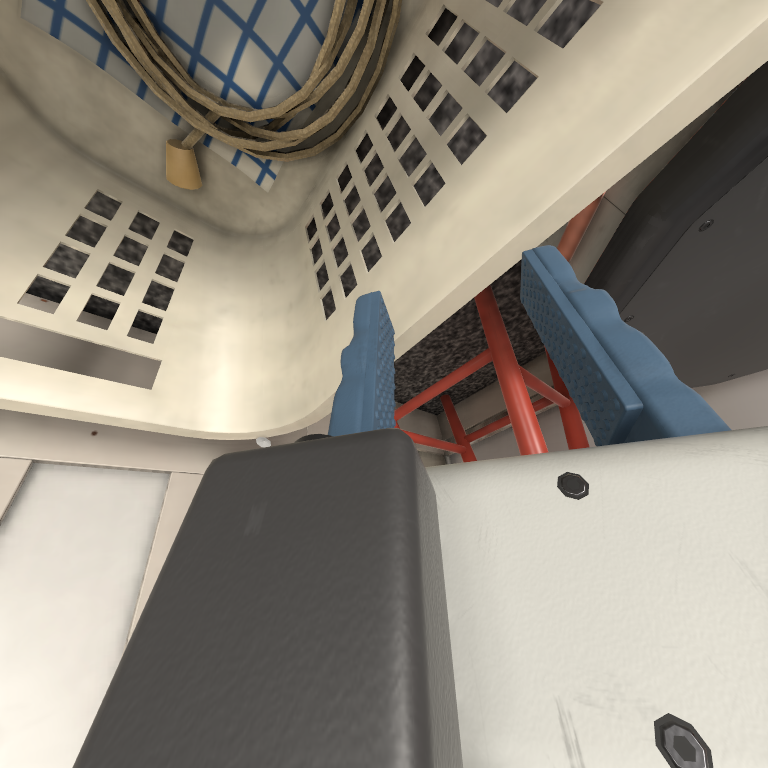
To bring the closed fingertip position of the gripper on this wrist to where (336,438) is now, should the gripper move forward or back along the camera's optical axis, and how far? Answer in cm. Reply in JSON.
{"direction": "back", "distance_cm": 9.3}

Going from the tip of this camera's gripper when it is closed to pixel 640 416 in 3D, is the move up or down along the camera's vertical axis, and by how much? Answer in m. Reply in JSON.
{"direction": "down", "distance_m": 0.040}

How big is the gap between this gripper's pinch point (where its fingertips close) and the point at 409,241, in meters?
0.118

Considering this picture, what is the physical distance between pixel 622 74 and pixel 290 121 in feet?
0.988

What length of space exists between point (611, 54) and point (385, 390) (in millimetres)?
196

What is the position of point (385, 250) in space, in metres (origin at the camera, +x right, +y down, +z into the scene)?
(0.001, -0.110, 0.242)

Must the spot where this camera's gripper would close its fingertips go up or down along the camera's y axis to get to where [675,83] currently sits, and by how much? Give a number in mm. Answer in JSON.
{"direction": "up", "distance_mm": 90}

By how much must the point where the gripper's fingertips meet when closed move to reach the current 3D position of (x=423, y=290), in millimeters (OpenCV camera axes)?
(25, -31, 71)

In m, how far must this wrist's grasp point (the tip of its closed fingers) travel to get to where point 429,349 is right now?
0.540

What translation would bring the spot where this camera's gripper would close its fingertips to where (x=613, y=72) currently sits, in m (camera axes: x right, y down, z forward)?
(0.106, -0.113, 0.006)

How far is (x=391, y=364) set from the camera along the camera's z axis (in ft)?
0.378

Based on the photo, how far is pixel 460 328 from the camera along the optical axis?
61.9cm

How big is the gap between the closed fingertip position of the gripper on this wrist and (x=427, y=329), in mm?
86

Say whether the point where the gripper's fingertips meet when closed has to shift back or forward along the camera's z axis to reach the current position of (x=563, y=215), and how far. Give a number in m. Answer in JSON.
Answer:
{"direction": "forward", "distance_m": 0.023}

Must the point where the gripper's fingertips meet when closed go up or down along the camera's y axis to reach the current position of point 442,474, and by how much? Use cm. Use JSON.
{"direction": "down", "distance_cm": 5.0}

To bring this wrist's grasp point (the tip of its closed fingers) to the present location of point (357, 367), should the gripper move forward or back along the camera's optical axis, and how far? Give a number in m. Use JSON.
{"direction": "back", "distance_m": 0.037}

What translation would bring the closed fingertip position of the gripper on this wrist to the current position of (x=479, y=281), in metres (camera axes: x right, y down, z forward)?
(0.057, -0.031, 0.051)

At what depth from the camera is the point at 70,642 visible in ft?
0.979

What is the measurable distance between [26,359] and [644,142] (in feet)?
2.060

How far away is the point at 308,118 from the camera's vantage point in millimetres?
310
